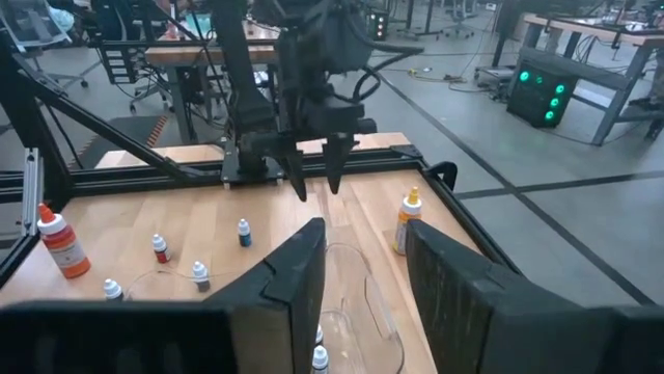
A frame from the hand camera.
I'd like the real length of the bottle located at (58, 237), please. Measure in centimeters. 11.6
